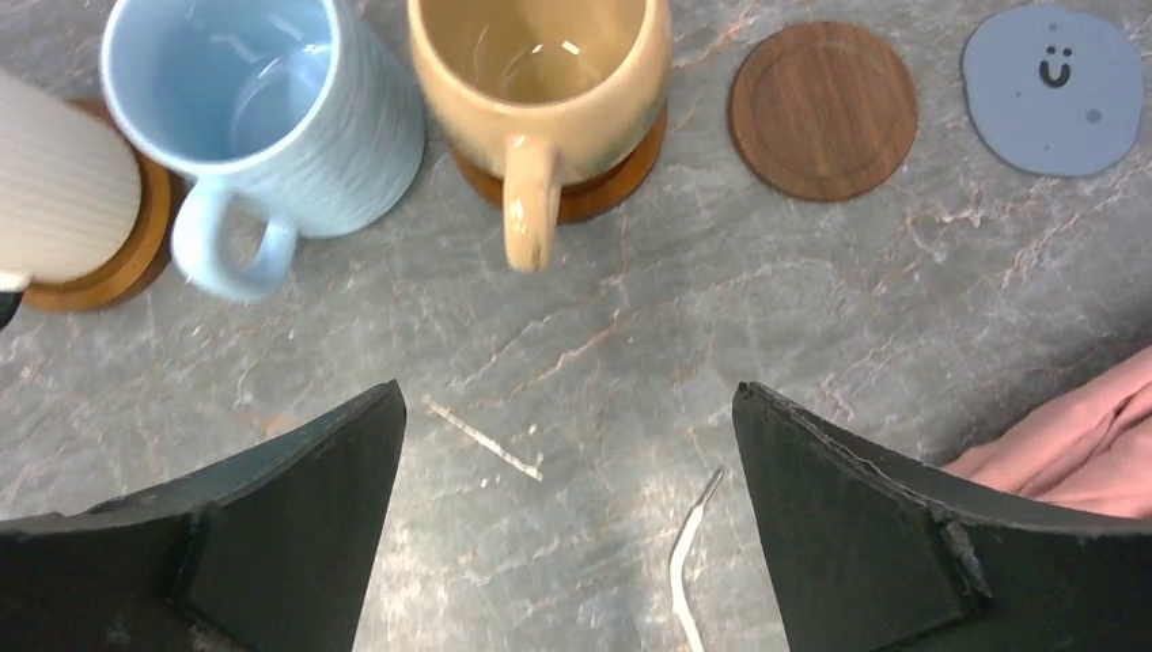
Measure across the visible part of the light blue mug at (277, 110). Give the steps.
True size ≈ 10.1 cm
Endpoints: (159, 162), (396, 58)
Size in pixels = √((396 − 159)² + (162 − 58)²) = 259 px
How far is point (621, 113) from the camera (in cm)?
20.9
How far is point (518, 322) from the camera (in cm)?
28.8
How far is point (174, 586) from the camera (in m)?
0.064
